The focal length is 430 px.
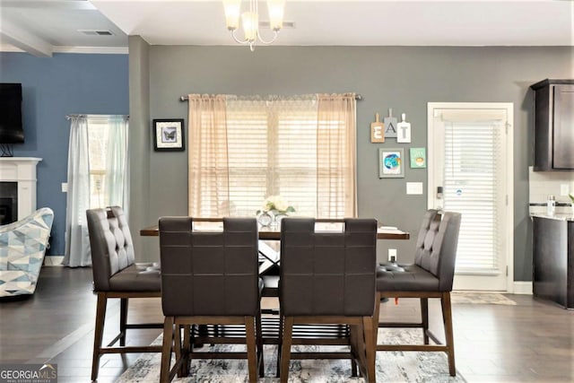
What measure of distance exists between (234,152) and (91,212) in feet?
7.89

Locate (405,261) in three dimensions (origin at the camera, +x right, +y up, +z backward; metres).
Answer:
(1.30, -0.76, -4.70)

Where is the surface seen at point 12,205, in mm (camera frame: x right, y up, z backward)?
(-3737, -195, -5863)

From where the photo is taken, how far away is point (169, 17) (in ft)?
12.9

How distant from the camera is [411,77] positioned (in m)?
4.69

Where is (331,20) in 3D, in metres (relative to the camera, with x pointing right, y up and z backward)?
(0.41, 1.58, -3.97)

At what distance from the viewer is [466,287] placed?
4707mm

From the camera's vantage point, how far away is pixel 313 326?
3277 mm

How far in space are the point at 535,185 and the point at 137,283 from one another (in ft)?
13.7

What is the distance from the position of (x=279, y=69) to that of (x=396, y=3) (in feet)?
4.92

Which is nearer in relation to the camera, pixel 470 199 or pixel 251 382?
pixel 251 382

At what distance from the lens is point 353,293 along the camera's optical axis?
2.20m

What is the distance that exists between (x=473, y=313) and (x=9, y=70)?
6.46m

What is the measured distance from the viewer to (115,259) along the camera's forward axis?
8.41ft

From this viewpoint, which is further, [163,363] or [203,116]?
[203,116]

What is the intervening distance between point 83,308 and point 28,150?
3116 millimetres

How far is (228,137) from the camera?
4680 mm

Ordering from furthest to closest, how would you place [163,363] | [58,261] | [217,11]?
1. [58,261]
2. [217,11]
3. [163,363]

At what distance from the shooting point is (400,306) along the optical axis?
4129mm

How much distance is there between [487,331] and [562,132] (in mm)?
2296

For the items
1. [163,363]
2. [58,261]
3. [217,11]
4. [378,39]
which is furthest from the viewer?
[58,261]

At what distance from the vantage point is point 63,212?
5.99 m
